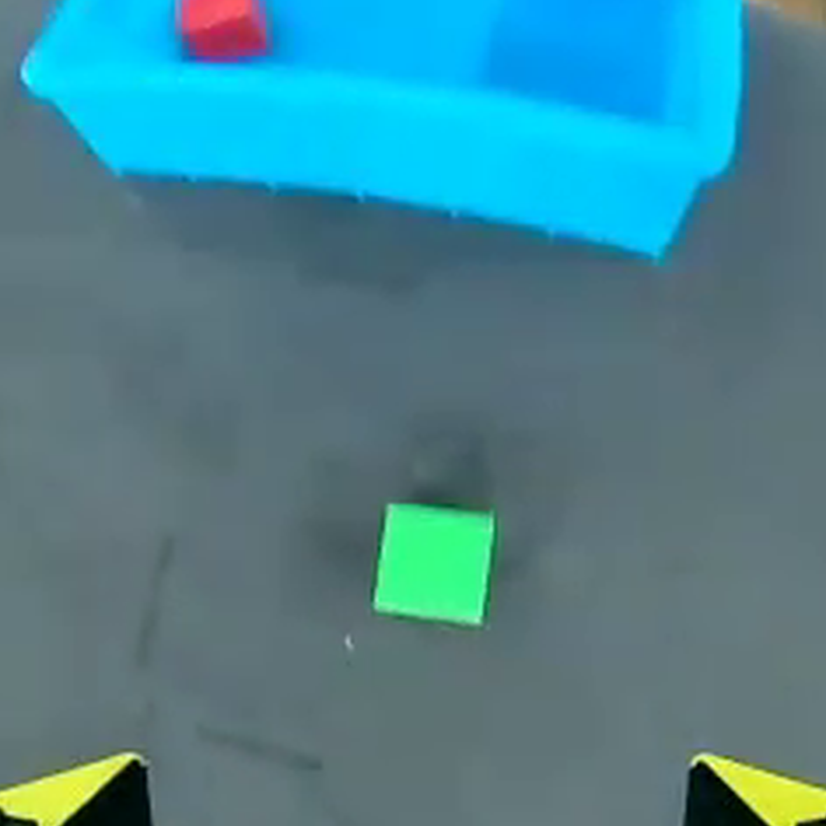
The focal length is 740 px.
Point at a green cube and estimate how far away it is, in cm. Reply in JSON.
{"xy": [439, 565], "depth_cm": 19.9}
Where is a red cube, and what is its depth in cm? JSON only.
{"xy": [218, 15], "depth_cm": 22.7}
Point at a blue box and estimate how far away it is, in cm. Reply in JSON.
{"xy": [390, 183], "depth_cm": 23.2}
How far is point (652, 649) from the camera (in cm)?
22.1
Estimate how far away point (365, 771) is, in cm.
22.0
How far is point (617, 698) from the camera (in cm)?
22.0
